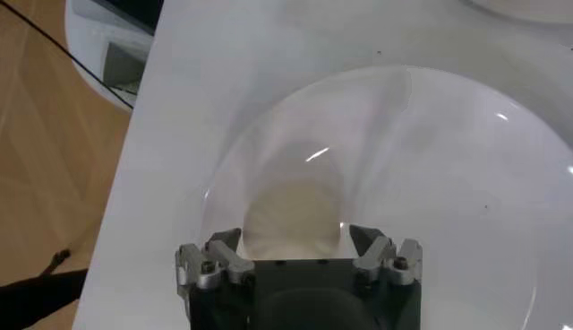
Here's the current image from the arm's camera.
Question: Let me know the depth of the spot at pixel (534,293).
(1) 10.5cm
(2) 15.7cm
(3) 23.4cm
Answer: 3

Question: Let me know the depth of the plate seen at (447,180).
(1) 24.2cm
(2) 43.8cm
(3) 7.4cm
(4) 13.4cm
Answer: 1

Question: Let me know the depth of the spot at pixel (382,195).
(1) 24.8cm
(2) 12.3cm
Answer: 1

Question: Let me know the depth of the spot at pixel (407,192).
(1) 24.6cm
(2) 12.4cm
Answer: 1

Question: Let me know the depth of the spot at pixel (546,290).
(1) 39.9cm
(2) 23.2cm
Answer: 2

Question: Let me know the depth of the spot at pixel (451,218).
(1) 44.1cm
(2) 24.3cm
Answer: 2

